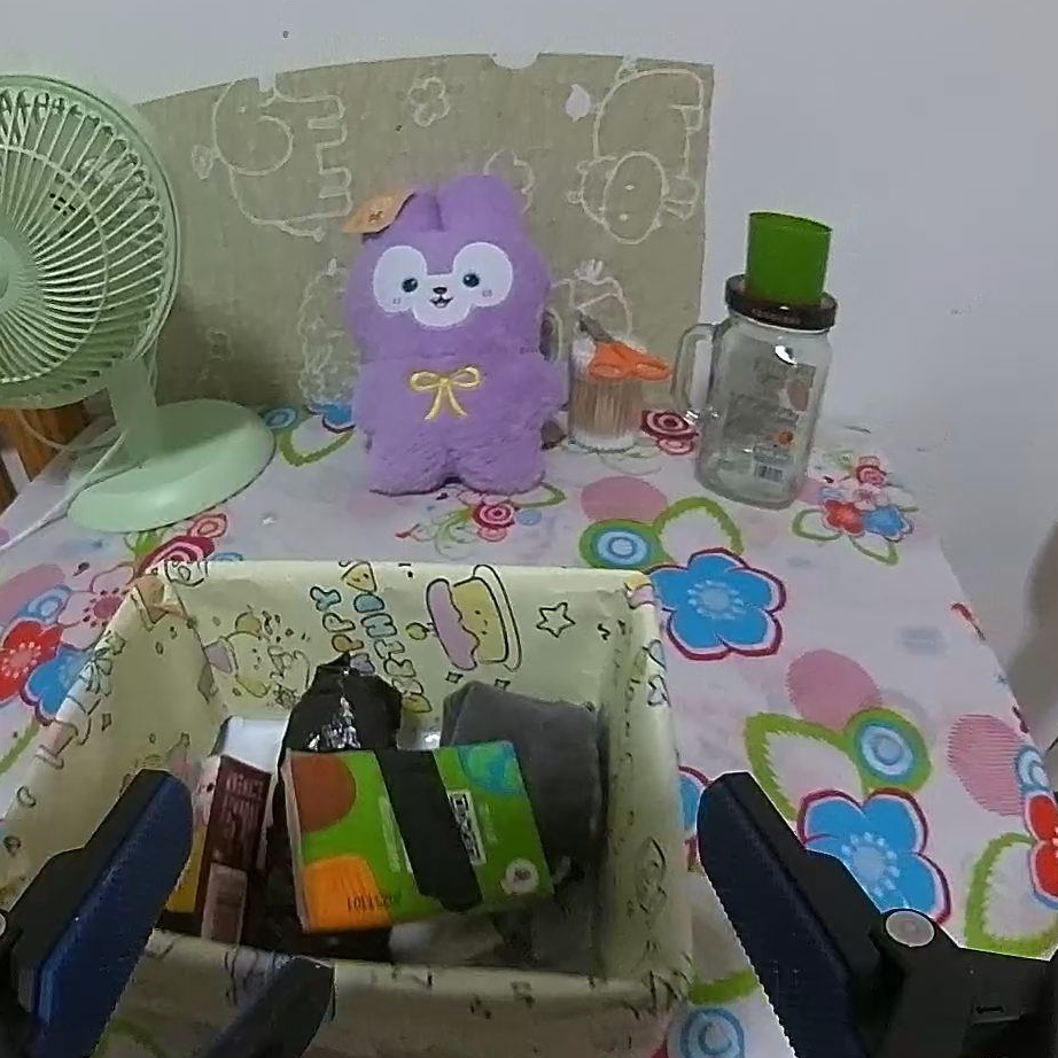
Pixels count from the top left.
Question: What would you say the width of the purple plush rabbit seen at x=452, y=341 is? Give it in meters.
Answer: 0.123 meters

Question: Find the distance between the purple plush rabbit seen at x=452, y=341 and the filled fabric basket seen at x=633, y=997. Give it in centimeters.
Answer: 37.8 centimeters

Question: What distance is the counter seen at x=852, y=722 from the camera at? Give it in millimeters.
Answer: 299 millimeters

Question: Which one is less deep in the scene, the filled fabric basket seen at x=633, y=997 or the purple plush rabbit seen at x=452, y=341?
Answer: the filled fabric basket

